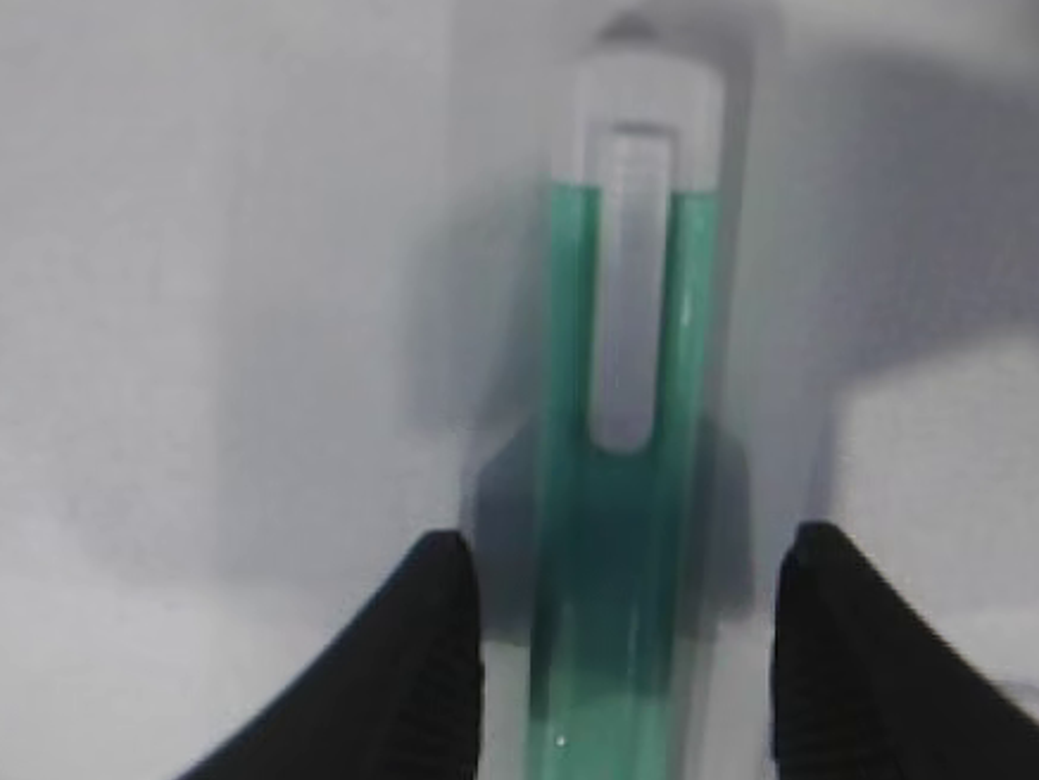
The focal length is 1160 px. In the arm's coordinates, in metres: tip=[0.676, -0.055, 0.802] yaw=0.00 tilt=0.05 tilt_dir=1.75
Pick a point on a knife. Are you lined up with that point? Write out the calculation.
Knife: at (616, 579)
Where the gripper would land: (621, 562)
Gap right in the picture ≈ 0.000 m
Gap up in the picture ≈ 0.003 m
Picture right, in the arm's axes = (cos(yaw), sin(yaw)) = (cos(0.00), sin(0.00)) = (1.000, 0.000)
Picture up, in the arm's axes = (-sin(yaw), cos(yaw)) = (0.000, 1.000)
Move = gap right · picture right + gap up · picture up = 0.000 · (1.000, 0.000) + 0.003 · (0.000, 1.000) = (0.000, 0.003) m
New position = tip + move = (0.676, -0.055) + (0.000, 0.003) = (0.676, -0.052) m
Distance to move = √(0.000² + 0.003²) = 0.003 m
Lined up (within 0.02 m)? 0.003 < 0.02, so yes
